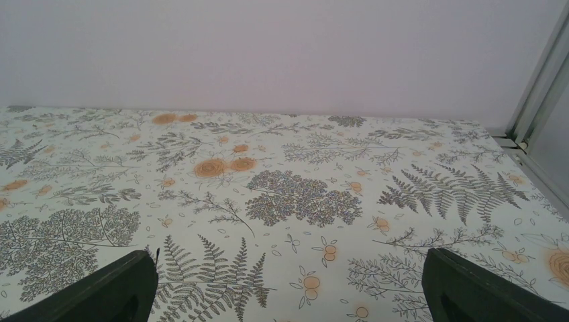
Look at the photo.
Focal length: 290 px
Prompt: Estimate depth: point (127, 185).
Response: roughly 33.7 centimetres

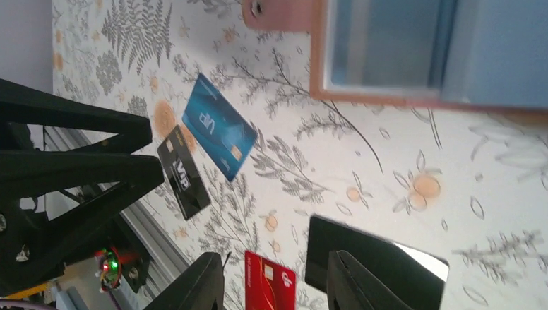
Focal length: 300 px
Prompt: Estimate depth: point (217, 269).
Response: roughly 8.8 centimetres

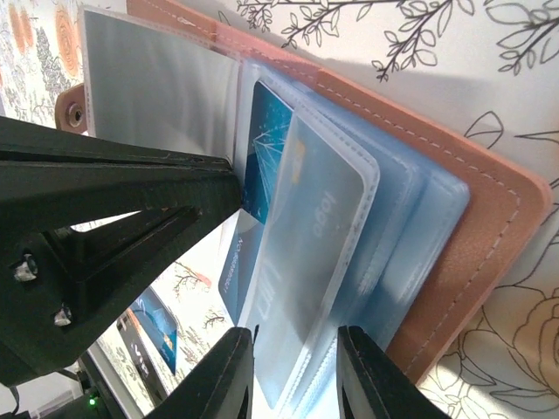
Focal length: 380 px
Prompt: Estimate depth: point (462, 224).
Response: roughly 7.1 centimetres

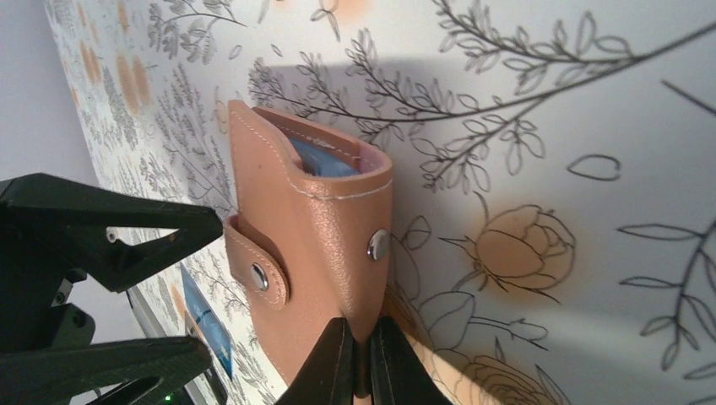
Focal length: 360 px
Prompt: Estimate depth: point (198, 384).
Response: roughly 38.5 centimetres

